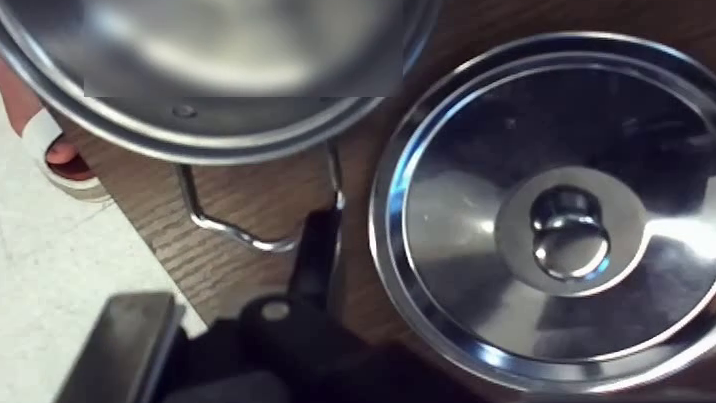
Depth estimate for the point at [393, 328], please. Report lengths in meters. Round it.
0.20 m.
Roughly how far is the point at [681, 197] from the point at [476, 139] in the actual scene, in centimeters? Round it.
5 cm.
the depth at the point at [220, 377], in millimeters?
104 mm.
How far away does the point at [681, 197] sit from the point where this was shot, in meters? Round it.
0.16 m.
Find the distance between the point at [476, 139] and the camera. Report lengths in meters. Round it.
0.17 m.
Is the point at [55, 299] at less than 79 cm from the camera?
No.
